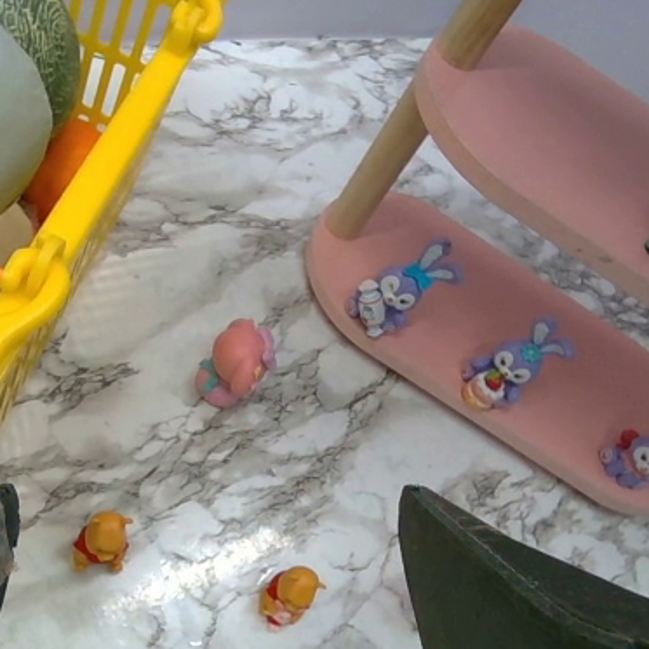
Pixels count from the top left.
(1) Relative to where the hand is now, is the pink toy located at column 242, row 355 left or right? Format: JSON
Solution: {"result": "right"}
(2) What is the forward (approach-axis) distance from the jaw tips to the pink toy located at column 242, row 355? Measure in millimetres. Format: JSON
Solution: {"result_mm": 240}
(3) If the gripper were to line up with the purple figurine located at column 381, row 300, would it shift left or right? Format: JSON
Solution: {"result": "right"}
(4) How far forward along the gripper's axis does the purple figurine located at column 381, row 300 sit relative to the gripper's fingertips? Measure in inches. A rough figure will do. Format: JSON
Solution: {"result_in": 12}
